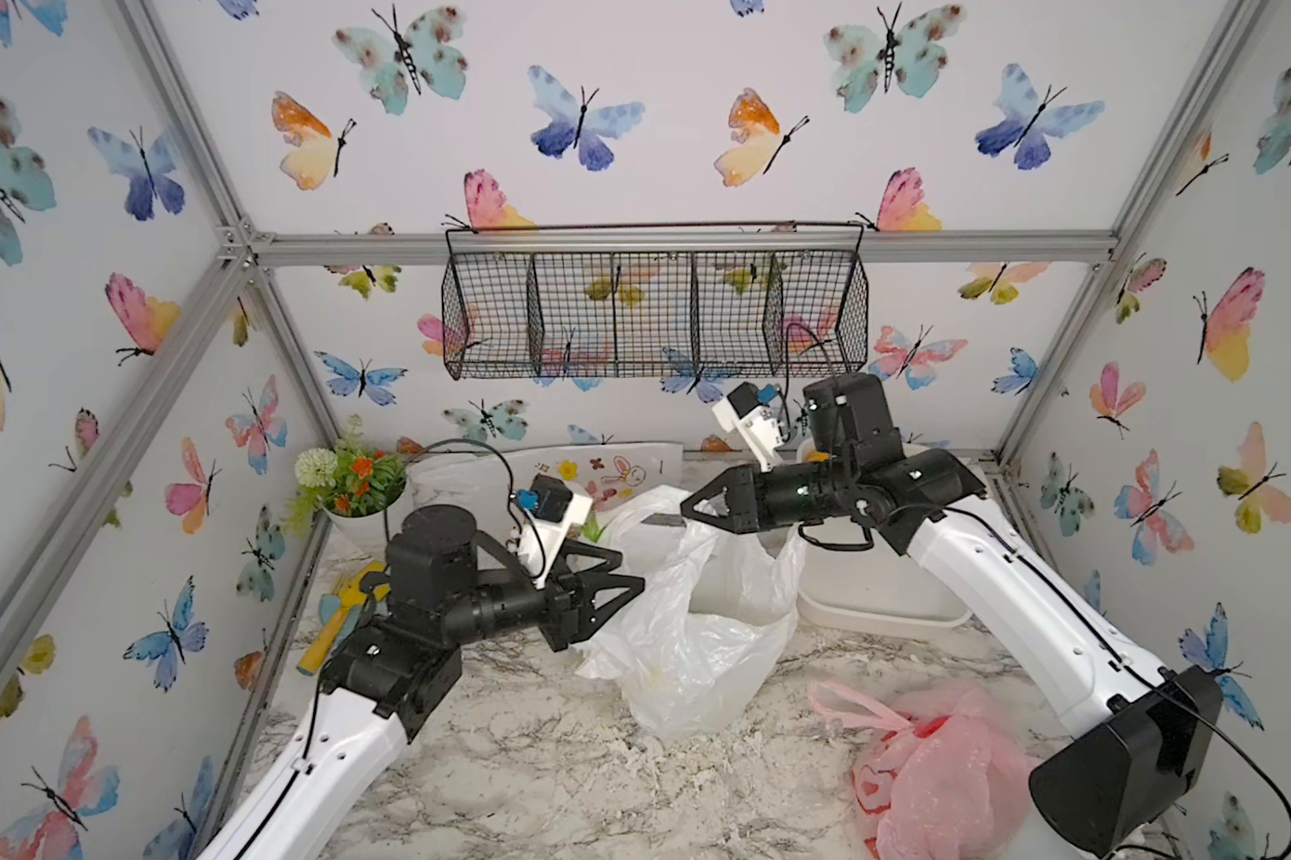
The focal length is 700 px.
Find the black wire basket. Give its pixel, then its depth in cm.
(540, 300), 99.8 cm
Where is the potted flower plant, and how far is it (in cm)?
(358, 488), 99.1 cm
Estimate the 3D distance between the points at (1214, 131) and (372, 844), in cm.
130.0
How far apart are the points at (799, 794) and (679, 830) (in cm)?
15.6
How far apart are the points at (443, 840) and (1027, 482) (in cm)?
109.5
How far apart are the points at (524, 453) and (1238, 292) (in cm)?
95.7
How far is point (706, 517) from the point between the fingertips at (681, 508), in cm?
3.8
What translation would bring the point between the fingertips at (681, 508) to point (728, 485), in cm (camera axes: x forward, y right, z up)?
-4.8, 4.4, 2.2
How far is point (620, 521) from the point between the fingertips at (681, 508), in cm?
7.1
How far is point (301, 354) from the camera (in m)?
1.087
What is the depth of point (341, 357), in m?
1.121
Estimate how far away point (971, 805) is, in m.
0.712
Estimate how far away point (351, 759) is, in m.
0.474
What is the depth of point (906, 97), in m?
0.833
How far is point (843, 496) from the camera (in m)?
0.594
